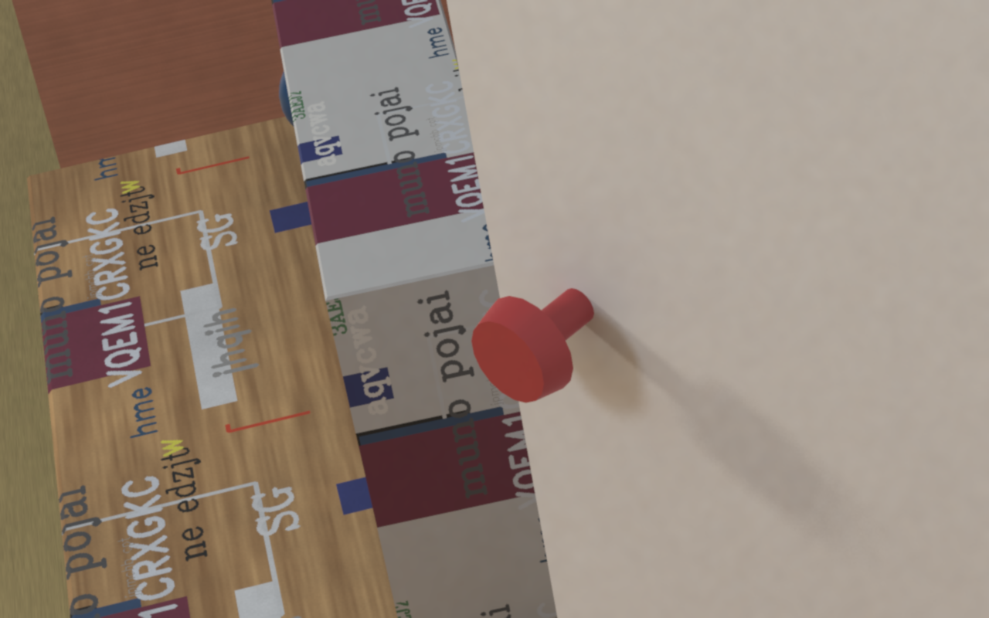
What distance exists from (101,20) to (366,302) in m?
0.74

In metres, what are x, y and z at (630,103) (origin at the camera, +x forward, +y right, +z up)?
(0.610, 0.032, 0.048)

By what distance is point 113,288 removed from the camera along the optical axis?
3.592 ft

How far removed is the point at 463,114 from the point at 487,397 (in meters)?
0.10

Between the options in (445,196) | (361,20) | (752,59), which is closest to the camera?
(752,59)

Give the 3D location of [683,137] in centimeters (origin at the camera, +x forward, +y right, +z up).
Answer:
(60.4, 4.4, 4.0)

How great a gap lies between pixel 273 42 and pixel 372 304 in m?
0.74

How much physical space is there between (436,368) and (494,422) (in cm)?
3.0

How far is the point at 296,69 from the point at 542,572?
0.649 ft

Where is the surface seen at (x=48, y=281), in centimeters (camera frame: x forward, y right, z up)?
(110.6, -19.0, 1.2)

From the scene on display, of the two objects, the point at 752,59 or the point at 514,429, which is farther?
the point at 514,429

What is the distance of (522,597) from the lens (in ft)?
2.89

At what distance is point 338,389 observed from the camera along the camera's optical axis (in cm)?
101.3

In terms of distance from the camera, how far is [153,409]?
1021 mm

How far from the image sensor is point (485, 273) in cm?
80.4

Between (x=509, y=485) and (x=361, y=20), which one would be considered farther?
(x=361, y=20)

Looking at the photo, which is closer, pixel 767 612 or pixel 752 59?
pixel 752 59

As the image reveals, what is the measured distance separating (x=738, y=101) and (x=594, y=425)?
0.13 meters

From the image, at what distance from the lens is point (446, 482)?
84.8cm

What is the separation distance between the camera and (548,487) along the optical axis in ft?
2.37

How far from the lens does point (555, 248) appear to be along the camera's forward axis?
25.99 inches

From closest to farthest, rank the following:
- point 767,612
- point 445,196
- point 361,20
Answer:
point 767,612 < point 445,196 < point 361,20

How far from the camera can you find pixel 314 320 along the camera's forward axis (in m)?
1.05
